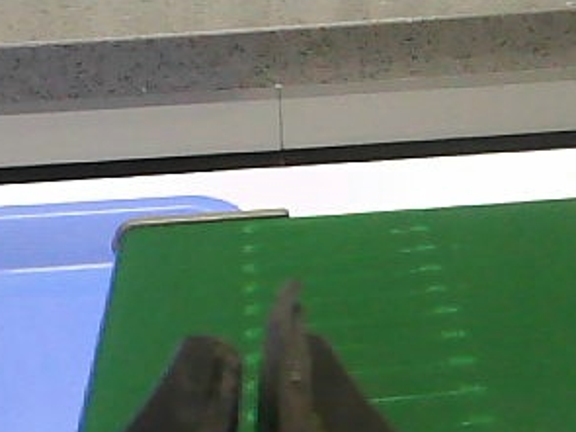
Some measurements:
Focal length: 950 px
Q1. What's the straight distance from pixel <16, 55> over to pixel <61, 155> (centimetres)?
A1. 7.5cm or so.

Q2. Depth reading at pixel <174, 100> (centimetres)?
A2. The camera is 60.1cm from pixel <174, 100>.

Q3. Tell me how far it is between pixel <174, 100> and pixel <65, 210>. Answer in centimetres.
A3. About 11.6cm apart.

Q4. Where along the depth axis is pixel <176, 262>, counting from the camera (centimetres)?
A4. That's 41.1cm.

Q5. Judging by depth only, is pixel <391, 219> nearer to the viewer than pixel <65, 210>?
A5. yep

